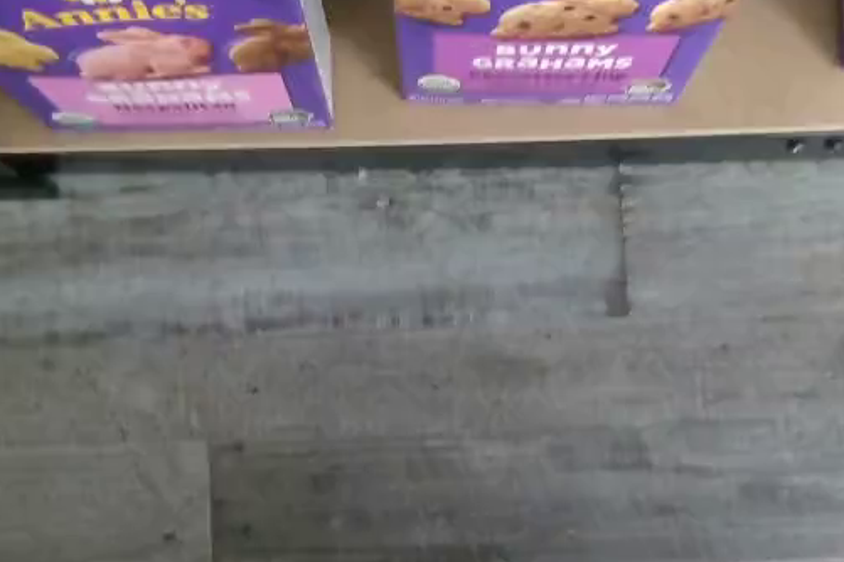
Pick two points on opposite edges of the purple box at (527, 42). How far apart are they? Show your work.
Physical span ≈ 13.5 cm
Edge pixels: (400, 42), (711, 42)
Span in the image = 711 − 400 = 311 px
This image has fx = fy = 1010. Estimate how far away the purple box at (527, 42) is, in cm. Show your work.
Depth = focal length × physical span ÷ span in the image = 1010 × 13.5 ÷ 311 = 43.8 cm
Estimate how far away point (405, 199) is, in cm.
58.5
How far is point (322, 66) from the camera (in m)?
0.453
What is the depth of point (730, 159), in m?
0.587
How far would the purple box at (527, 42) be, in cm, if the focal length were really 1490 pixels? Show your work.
Depth = focal length × physical span ÷ span in the image = 1490 × 13.5 ÷ 311 = 64.7 cm
